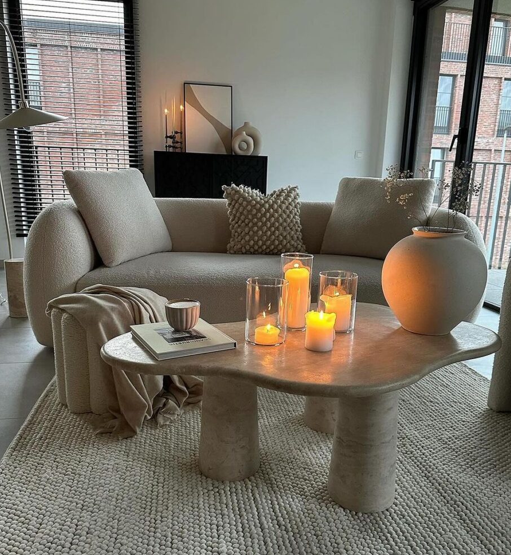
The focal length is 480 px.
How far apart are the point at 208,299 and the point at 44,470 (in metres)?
1.03

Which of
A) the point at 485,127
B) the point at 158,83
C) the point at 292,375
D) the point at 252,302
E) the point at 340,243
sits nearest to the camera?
the point at 292,375

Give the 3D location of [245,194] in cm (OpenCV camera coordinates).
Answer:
(-6, -47, 270)

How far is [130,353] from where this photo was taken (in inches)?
48.2

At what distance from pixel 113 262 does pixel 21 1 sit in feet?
10.1

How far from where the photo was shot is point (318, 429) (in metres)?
1.68

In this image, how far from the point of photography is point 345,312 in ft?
4.66

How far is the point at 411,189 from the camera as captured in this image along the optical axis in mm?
2644

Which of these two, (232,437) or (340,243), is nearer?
(232,437)

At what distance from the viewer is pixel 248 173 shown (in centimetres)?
430

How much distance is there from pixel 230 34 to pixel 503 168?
102 inches

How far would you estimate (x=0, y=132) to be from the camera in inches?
162

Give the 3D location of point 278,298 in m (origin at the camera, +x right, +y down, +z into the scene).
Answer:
(0.06, 0.06, 1.34)

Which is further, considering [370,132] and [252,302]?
[370,132]

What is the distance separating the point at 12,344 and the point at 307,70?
3532mm

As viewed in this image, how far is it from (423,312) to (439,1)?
3.80 meters

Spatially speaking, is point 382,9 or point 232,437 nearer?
point 232,437

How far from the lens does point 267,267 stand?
2.40 m

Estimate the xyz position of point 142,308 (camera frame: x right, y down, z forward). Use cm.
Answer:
(-43, 12, 180)

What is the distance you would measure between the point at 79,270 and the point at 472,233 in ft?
6.31

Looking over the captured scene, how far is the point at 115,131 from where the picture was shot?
4339 millimetres

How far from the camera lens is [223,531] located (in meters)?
1.21

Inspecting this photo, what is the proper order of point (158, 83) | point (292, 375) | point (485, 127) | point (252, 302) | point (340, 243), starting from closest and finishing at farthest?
point (292, 375) < point (252, 302) < point (340, 243) < point (485, 127) < point (158, 83)
